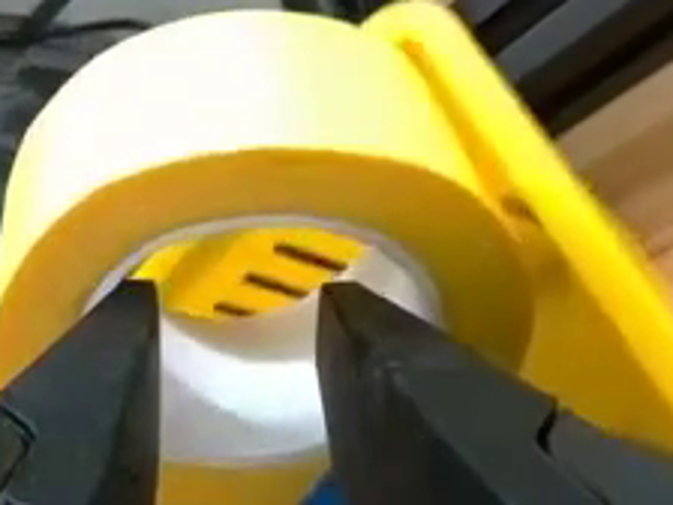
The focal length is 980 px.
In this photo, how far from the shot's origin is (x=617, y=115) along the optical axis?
15.2 centimetres

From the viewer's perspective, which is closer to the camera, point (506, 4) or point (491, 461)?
point (491, 461)

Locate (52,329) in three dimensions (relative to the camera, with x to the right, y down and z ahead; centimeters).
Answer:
(-3.0, 0.8, 10.0)

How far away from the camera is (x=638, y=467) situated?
2.82 inches

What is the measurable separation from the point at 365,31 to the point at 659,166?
0.053m

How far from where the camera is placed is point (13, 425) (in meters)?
0.069

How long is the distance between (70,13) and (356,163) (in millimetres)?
1916

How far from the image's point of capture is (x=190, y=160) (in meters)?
0.091

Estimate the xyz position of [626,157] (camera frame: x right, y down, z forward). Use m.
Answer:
(0.041, -0.014, 0.151)

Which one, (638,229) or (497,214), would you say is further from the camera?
(638,229)

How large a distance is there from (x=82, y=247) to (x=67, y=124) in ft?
0.051

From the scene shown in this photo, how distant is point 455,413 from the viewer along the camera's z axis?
78mm

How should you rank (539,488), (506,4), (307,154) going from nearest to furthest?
(539,488), (307,154), (506,4)

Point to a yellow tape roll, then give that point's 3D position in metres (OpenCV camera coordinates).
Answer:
(232,178), at (-0.010, -0.007, 0.093)

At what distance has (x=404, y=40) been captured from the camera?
12.0 cm

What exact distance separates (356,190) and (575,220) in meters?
0.026

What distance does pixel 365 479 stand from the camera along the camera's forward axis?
0.303ft

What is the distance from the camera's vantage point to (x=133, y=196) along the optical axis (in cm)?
9.2
